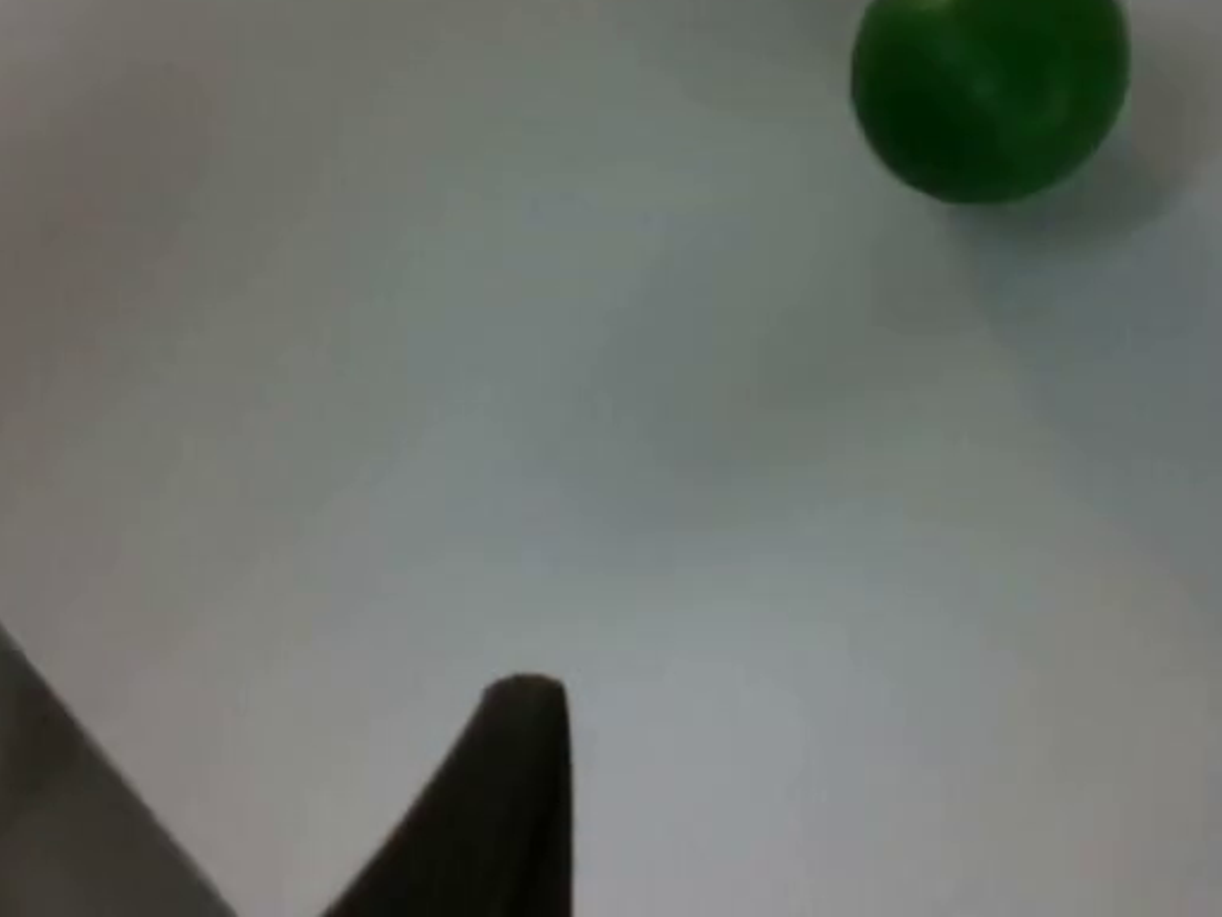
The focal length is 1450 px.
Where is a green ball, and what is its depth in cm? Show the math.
Location: (994, 41)
Edges: (853, 64), (1127, 64)
Size in the image = 1127 - 853 = 274 px
Real size ~ 4.3 cm
Depth = focal length * real size / size in the image = 1450 * 4.3 / 274 = 22.8 cm
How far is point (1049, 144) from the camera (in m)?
0.229
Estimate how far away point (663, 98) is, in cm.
26.7
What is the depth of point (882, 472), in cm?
26.2
